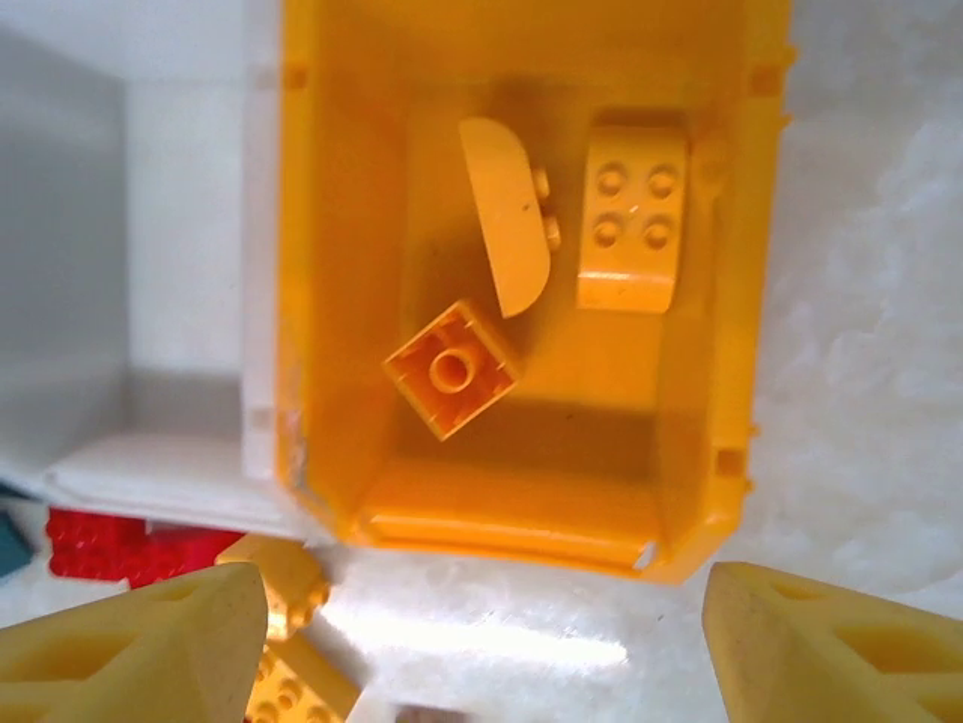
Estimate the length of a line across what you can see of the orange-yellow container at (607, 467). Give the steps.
Physical span ≈ 12.0 cm
Edge pixels: (280, 283), (760, 292)
Span in pixels = √((760 - 280)² + (292 - 283)²) = 480 px
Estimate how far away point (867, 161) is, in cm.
19.9
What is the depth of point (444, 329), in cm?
18.8
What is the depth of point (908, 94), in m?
0.19
